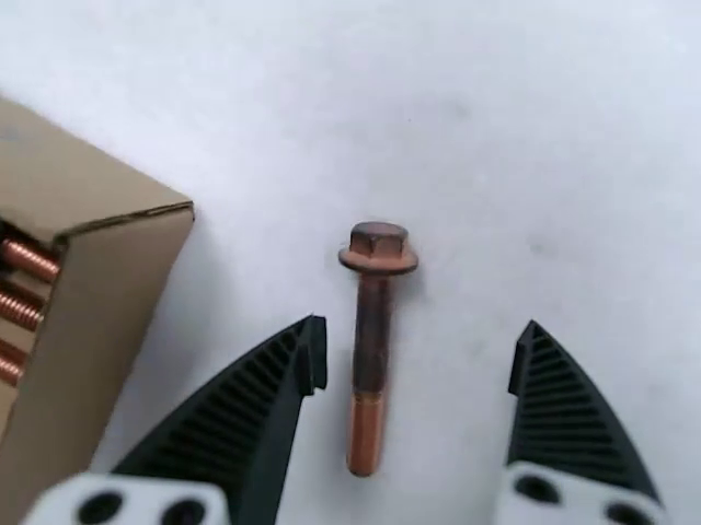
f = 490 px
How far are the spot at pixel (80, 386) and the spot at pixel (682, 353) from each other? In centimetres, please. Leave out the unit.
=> 17.7
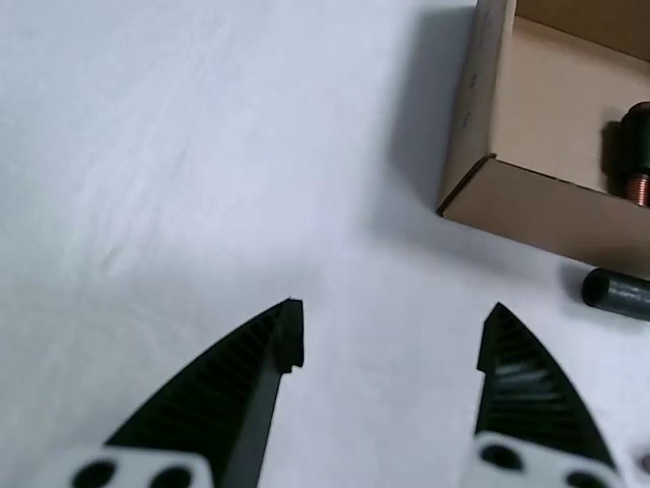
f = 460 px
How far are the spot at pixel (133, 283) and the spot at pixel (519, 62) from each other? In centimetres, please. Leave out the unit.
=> 25.2
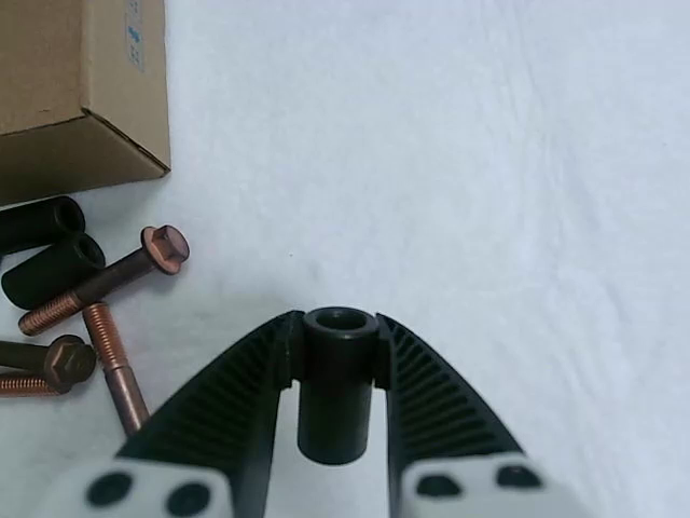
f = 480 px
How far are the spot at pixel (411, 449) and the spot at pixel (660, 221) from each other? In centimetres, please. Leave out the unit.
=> 14.6
